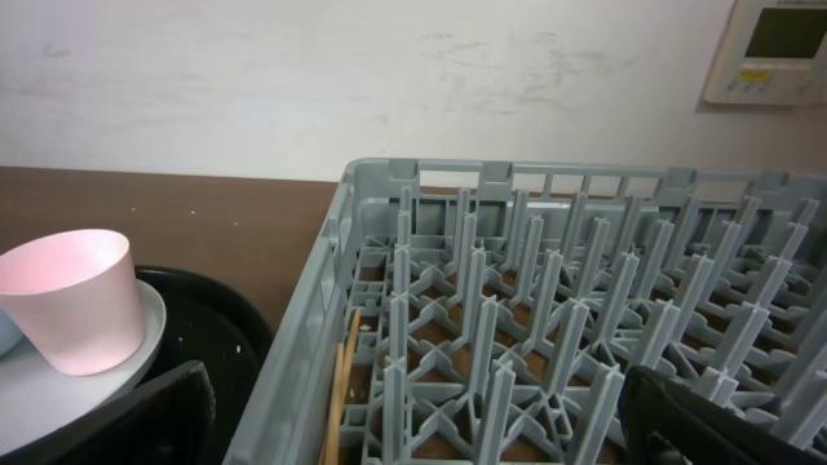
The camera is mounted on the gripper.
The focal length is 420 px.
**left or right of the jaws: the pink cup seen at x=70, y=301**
Left.

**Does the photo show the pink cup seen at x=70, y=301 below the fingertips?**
No.

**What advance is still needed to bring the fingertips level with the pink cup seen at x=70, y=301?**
14.0 centimetres.

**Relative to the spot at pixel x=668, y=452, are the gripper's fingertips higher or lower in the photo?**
Higher.

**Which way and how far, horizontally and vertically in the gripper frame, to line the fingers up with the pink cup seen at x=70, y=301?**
Left by 20.9 centimetres / down by 7.4 centimetres.

